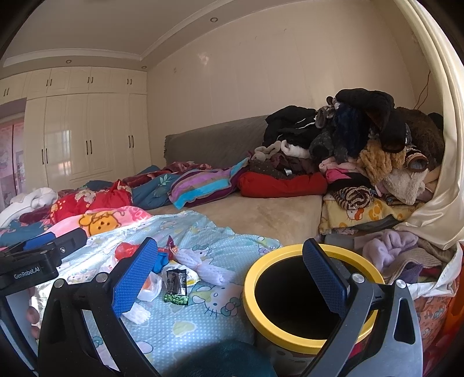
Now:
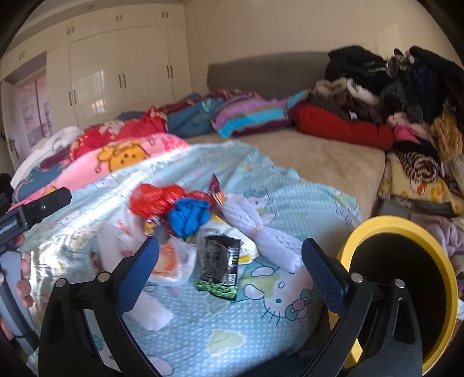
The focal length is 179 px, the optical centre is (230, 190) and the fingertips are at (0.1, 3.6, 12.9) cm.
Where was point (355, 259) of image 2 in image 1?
[264, 278]
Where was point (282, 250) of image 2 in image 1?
[214, 275]
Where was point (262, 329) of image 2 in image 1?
[206, 320]
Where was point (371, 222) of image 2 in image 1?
[277, 251]
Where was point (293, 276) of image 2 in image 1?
[224, 290]
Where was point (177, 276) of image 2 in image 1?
[151, 290]
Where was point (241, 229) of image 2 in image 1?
[187, 266]
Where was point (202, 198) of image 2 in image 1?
[163, 251]
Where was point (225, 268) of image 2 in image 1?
[178, 285]
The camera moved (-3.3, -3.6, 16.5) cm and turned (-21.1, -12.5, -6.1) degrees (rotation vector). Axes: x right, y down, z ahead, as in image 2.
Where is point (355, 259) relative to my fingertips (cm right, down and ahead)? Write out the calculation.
Match in image 1: (264, 278)
Lens distortion: too large to triangulate
Estimated depth ≈ 18.3 cm
Right of the camera ≈ 16.8 cm
Down from the camera ≈ 9.2 cm
From the fingertips = (right, down, depth) - fingertips = (16.8, 9.2, 18.3) - (0.1, 3.6, 12.9) = (16.7, 5.6, 5.4) cm
Between the fingers? no
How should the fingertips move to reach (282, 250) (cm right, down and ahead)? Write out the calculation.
Match in image 1: (214, 275)
Lens distortion: too large to triangulate
Estimated depth ≈ 19.5 cm
Right of the camera ≈ 6.1 cm
Down from the camera ≈ 7.0 cm
From the fingertips = (right, down, depth) - fingertips = (6.1, 7.0, 19.5) - (0.1, 3.6, 12.9) = (6.0, 3.4, 6.6) cm
Between the fingers? no
